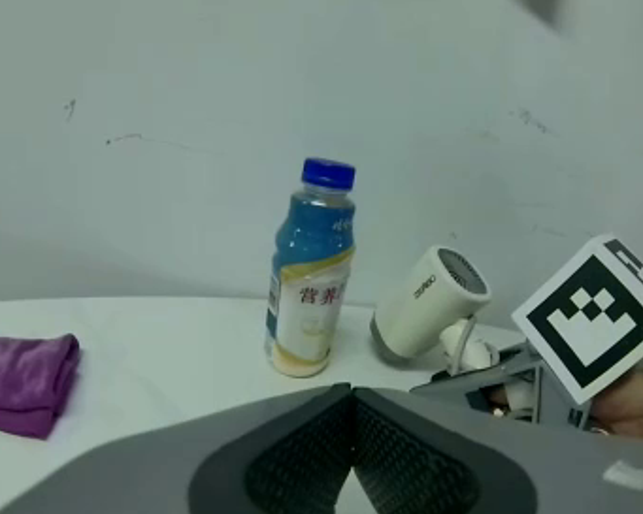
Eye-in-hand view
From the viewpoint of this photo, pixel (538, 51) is 28 cm away.
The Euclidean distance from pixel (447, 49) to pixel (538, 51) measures 16 cm.
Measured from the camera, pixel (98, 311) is 29 cm away.
